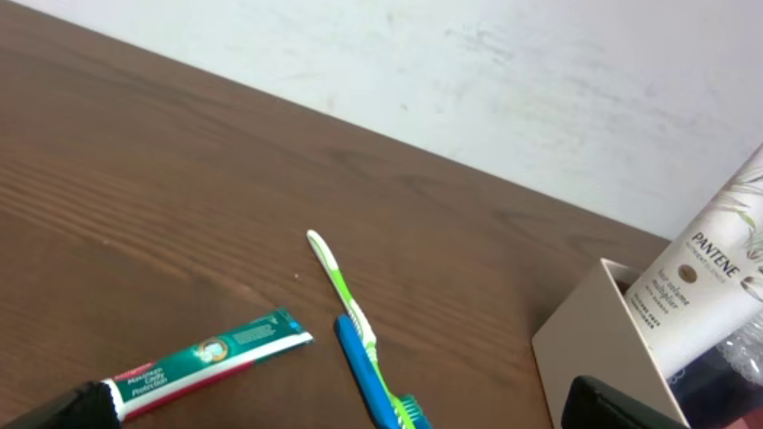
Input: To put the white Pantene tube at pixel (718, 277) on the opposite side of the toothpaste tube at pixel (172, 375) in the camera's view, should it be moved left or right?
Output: left
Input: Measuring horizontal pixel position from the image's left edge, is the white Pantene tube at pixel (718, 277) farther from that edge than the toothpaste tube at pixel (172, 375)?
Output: yes
